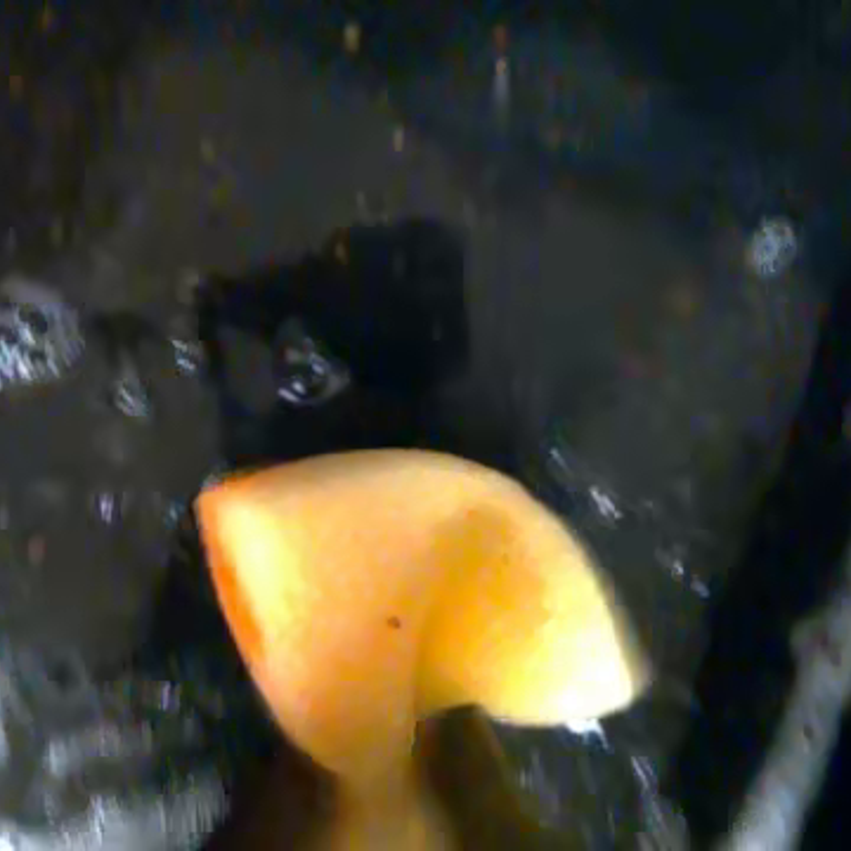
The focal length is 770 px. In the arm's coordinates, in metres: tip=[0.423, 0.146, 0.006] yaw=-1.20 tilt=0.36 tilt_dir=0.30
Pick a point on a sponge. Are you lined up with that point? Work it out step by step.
Sponge: pixel (412, 601)
Going straight down, the gripper lands at: (383, 698)
Error right in the picture ≈ 0.003 m
Error up in the picture ≈ 0.016 m
Picture right, in the arm's axes = (cos(yaw), sin(yaw)) = (cos(-1.20), sin(-1.20)) = (0.362, -0.932)
Picture up, in the arm's axes = (-sin(yaw), cos(yaw)) = (0.932, 0.362)
Move = error right · picture right + error up · picture up = 0.003 · (0.362, -0.932) + 0.016 · (0.932, 0.362) = (0.016, 0.003) m
New position = tip + move = (0.423, 0.146) + (0.016, 0.003) = (0.439, 0.149) m
Distance to move = √(0.016² + 0.003²) = 0.016 m
Lined up (within 0.02 m)? 0.016 < 0.02, so yes
